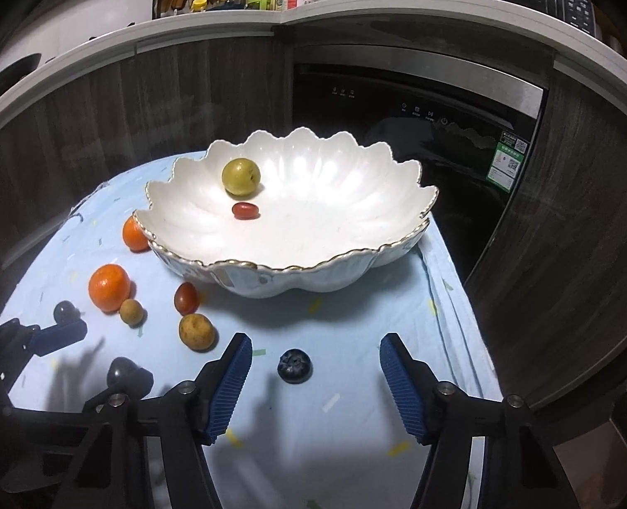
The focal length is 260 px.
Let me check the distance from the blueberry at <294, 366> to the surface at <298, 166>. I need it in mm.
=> roughly 269 millimetres
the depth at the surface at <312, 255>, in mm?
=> roughly 230 millimetres
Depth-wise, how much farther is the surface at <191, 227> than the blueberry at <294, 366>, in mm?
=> roughly 102 millimetres
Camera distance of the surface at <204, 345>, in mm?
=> roughly 157 millimetres
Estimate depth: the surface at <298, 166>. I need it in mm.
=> roughly 336 millimetres
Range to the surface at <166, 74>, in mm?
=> roughly 412 millimetres
